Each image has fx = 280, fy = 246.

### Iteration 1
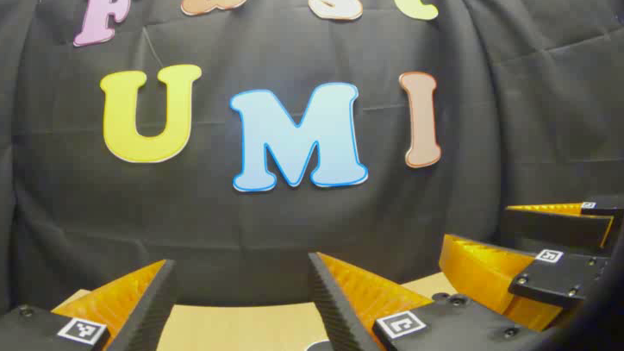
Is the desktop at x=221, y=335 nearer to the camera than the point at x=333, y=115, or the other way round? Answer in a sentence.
Measured from the camera, the closer of the point at x=333, y=115 and the desktop at x=221, y=335 is the desktop at x=221, y=335.
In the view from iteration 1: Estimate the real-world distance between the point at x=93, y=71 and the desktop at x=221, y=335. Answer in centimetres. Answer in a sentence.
From the point at x=93, y=71 to the desktop at x=221, y=335 it is 83.4 centimeters.

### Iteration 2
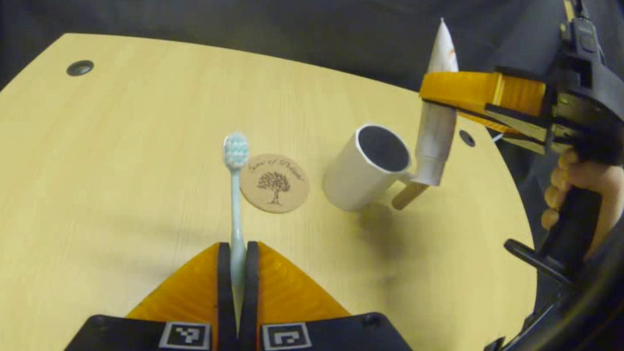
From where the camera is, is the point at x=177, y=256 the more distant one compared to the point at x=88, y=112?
no
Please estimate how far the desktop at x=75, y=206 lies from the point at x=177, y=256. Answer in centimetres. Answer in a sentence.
In the real scene, the desktop at x=75, y=206 and the point at x=177, y=256 are separated by 14.8 centimeters, point to point.
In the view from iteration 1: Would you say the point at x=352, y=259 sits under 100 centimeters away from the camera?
yes
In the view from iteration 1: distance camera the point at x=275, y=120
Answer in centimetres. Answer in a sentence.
Looking through the camera, the point at x=275, y=120 is about 62.8 centimeters away.

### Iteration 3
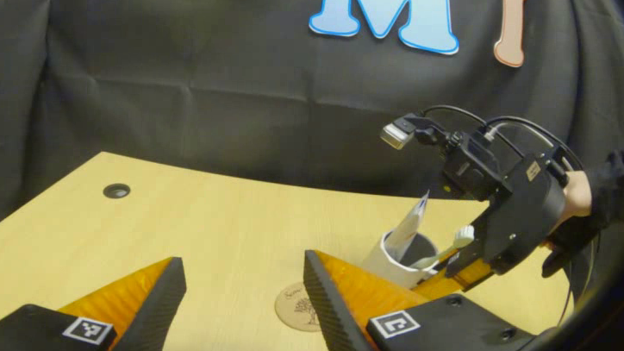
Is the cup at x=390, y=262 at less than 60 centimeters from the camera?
yes
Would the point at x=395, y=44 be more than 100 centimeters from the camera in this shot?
no
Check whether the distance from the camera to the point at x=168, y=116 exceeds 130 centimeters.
no
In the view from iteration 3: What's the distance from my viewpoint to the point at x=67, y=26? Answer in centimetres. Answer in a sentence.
Seen from the camera, the point at x=67, y=26 lies at a depth of 45.9 centimeters.
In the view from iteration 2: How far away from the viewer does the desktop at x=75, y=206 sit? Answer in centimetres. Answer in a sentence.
The desktop at x=75, y=206 is at a depth of 24.3 centimeters.
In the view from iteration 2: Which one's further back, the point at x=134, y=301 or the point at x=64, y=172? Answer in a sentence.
Between the point at x=134, y=301 and the point at x=64, y=172, the more distant from the lens is the point at x=64, y=172.
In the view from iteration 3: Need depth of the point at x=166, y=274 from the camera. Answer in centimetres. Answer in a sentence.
The distance between the camera and the point at x=166, y=274 comes out to 11.6 centimeters.
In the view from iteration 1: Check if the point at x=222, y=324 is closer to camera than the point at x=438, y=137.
yes
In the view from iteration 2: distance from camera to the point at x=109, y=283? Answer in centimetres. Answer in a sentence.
Along the camera's viewing axis, the point at x=109, y=283 is 21.9 centimeters out.
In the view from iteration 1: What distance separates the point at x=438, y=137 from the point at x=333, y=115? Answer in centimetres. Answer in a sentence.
The real-world distance between the point at x=438, y=137 and the point at x=333, y=115 is approximately 34.3 centimeters.
